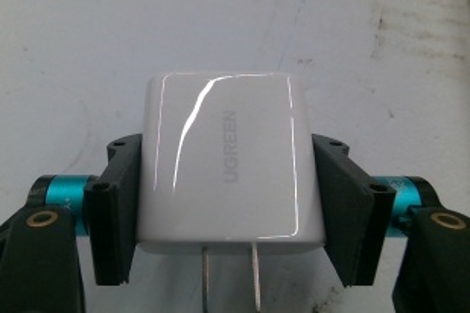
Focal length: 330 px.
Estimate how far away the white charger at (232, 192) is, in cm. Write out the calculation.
Actual size ≈ 4.1 cm
Edges: (140, 192), (318, 192)
Size in pixels = 318 − 140 = 178 px
Depth = focal length × actual size / size in pixels = 330 × 4.1 / 178 = 7.6 cm
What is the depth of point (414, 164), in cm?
12.8
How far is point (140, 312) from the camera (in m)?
0.11
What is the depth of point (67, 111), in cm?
14.2
